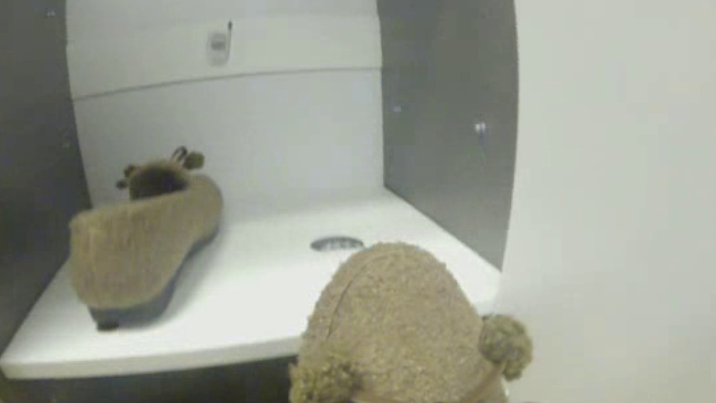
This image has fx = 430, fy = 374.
Q: Report the depth difference of the surface at (193, 259) with respect to the white shelf near (256, 300).
A: 6.0 cm
Q: Which is farther out, the surface at (634, 214) or the surface at (143, 389)?
A: The surface at (143, 389)
Q: Need to know the nearer one: the surface at (498, 3) or the surface at (230, 119).
A: The surface at (498, 3)
Q: How far is the surface at (385, 12) from me, looking through this camera?
A: 43.3 cm
Q: What's the range from the camera to the surface at (381, 201)?
A: 46.6 cm
